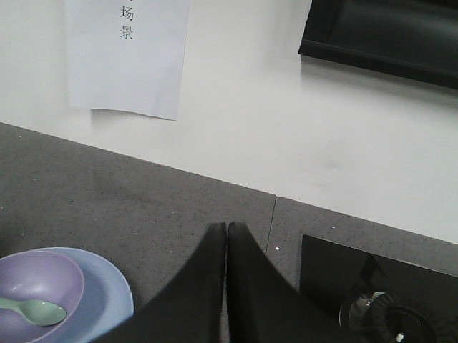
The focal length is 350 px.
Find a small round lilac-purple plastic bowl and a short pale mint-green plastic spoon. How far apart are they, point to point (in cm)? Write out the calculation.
Small round lilac-purple plastic bowl: pixel (44, 275), depth ≈ 48.3 cm
Short pale mint-green plastic spoon: pixel (39, 312), depth ≈ 44.4 cm
Gap across the image ≈ 3.6 cm
Depth gap = 48.3 - 44.4 = 3.9 cm
Straight-line distance = √(gap across the image² + depth gap²) = √(3.6² + 3.9²) = 5.3 cm
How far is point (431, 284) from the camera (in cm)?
59.0
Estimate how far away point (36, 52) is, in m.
0.726
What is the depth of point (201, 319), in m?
0.064
